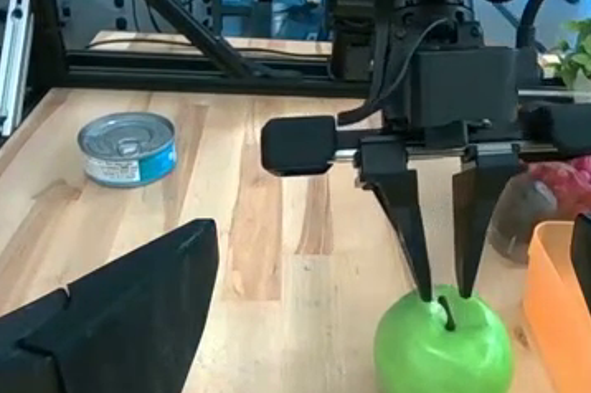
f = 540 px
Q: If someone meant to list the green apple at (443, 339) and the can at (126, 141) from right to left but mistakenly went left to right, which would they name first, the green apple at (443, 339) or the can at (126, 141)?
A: the can
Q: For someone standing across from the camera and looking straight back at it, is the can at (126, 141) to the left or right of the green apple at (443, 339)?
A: right
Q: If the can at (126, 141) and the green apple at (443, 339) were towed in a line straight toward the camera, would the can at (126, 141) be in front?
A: no
